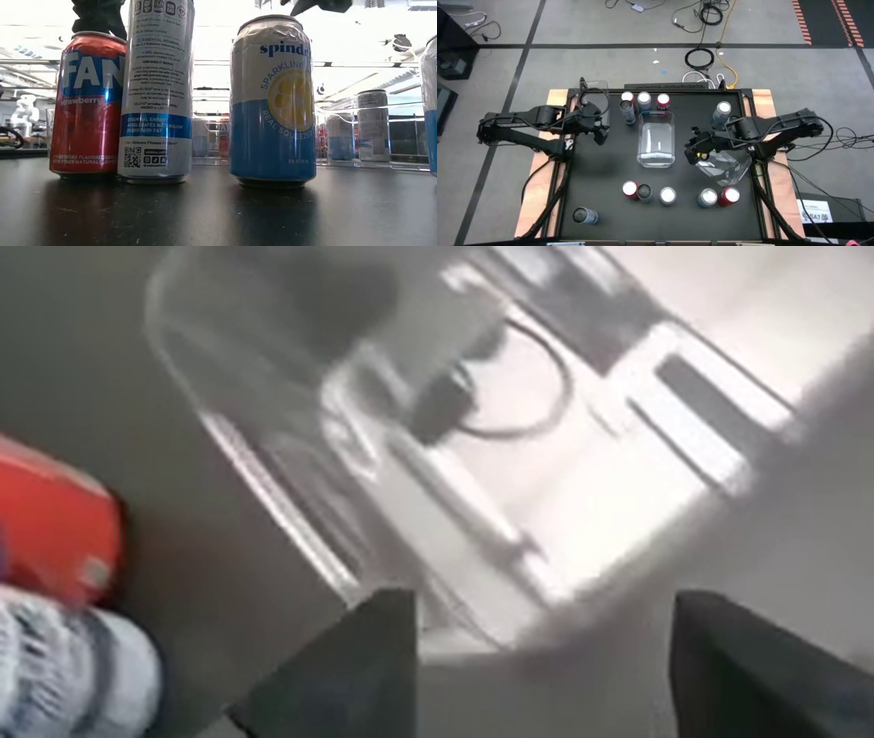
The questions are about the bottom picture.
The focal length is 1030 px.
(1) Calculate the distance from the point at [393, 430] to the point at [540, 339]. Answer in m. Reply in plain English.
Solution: Between the point at [393, 430] and the point at [540, 339], the distance is 0.069 metres.
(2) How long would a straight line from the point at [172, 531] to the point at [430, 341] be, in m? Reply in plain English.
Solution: The distance from the point at [172, 531] to the point at [430, 341] is 0.132 metres.
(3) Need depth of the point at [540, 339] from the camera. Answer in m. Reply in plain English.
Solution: The z-distance from the camera to the point at [540, 339] is 0.397 metres.
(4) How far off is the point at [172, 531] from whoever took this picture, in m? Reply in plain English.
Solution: In camera coordinates, the point at [172, 531] has a depth of 0.423 metres.
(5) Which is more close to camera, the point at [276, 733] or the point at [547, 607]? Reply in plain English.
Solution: From the camera's viewpoint, the closer of the point at [276, 733] and the point at [547, 607] is the point at [276, 733].
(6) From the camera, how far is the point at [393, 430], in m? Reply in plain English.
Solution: From the lens, the point at [393, 430] is about 0.405 metres away.
